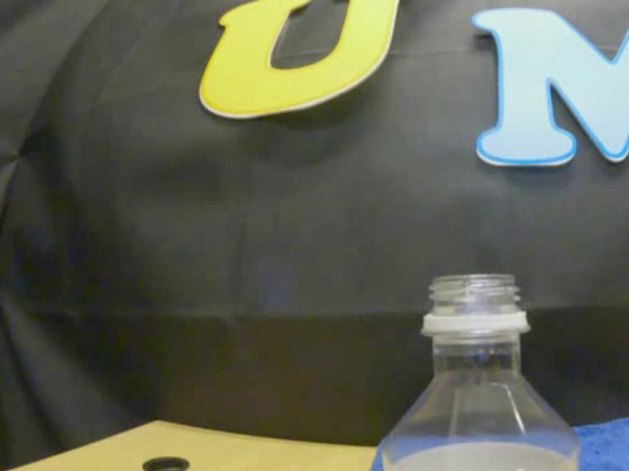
depth to the surface at (540, 320): 0.417 m
sensor-to-surface at (208, 233) distance: 0.594 m
estimated 3D distance, the surface at (200, 365) to the surface at (540, 320): 0.469 m
distance from camera to the surface at (135, 470): 0.427 m
lens-to-surface at (490, 331) distance: 0.102 m
measured distance the surface at (575, 144) to the surface at (208, 233): 0.502 m
the surface at (200, 365) distance from viewpoint: 0.579 m
